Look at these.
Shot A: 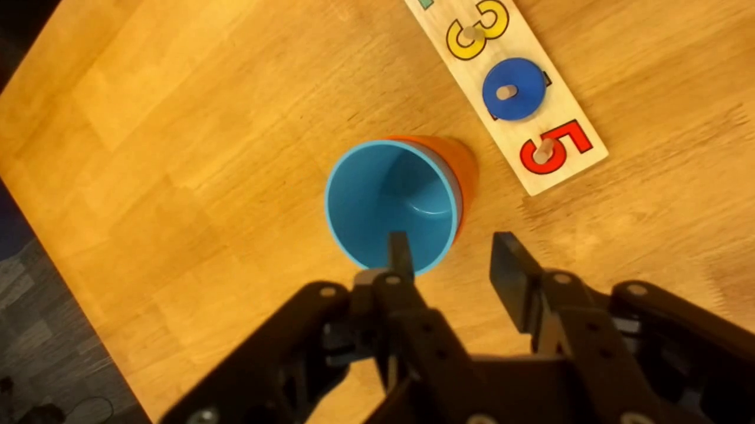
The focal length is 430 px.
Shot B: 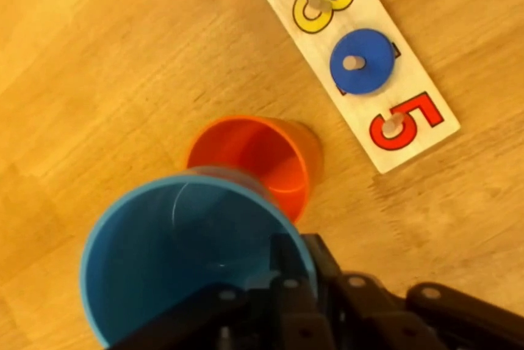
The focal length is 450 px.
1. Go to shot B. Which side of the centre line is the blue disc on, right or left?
Right
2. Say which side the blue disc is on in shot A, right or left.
Right
